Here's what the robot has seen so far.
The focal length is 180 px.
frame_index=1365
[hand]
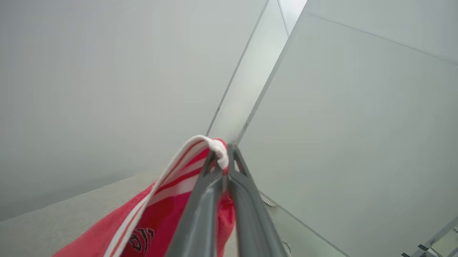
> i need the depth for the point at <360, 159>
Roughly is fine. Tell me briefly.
About 648 mm from the camera.
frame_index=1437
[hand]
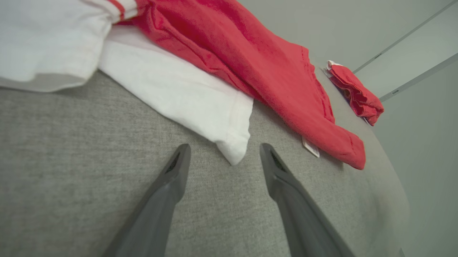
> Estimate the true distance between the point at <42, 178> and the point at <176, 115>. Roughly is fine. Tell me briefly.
Straight line: 63 mm.
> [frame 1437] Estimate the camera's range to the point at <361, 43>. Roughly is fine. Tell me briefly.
799 mm.
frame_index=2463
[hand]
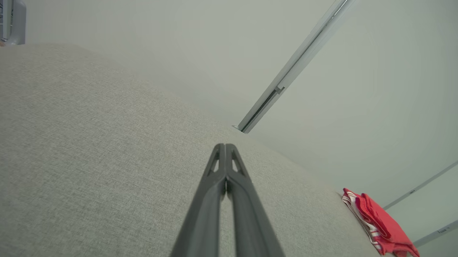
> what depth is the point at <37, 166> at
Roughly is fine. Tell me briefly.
154 mm from the camera.
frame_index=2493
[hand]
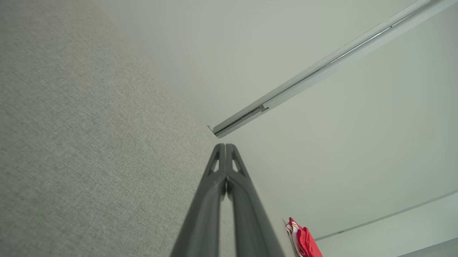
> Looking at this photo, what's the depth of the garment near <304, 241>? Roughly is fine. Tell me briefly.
533 mm from the camera.
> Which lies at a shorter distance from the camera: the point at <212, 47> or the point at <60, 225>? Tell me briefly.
That would be the point at <60, 225>.
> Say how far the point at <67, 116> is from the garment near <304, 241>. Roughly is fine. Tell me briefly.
Roughly 637 mm.
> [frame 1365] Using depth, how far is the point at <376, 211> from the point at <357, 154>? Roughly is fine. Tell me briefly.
Straight line: 229 mm.
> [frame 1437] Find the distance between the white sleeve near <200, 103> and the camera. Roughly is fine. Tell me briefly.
Approximately 117 mm.
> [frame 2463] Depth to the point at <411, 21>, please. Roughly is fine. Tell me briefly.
Roughly 567 mm.
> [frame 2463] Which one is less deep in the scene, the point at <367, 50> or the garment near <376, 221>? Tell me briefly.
The closer one is the garment near <376, 221>.
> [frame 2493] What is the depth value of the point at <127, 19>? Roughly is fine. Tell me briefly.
Estimated at 604 mm.
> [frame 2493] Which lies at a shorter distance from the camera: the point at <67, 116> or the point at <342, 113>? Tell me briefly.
The point at <67, 116> is in front.
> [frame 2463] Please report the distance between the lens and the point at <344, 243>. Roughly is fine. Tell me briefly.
Around 339 mm.
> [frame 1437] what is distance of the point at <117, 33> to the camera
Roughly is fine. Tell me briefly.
107 mm or so.
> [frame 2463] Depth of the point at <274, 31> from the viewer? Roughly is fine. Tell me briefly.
Roughly 622 mm from the viewpoint.
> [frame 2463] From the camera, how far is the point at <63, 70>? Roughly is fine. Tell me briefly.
Maybe 272 mm.
